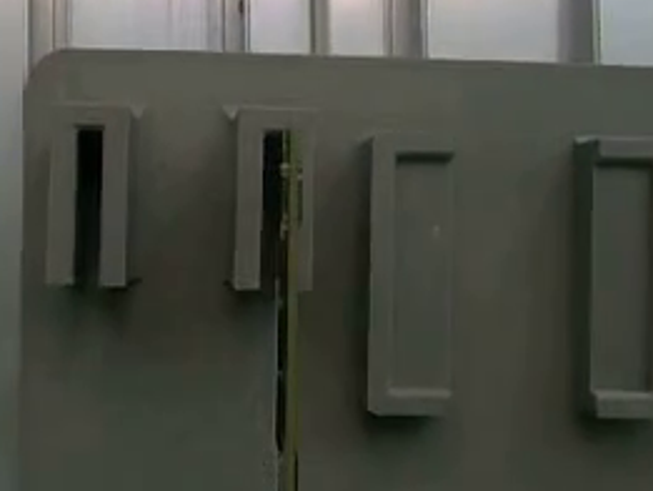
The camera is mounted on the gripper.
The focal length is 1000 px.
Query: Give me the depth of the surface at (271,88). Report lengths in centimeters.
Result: 21.3
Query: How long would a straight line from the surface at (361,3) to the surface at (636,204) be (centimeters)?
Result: 7.3
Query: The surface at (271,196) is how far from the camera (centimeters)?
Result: 20.3
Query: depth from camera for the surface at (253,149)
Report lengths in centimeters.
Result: 19.6
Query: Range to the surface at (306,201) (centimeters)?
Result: 21.0
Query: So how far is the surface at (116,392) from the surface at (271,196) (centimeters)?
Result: 5.4
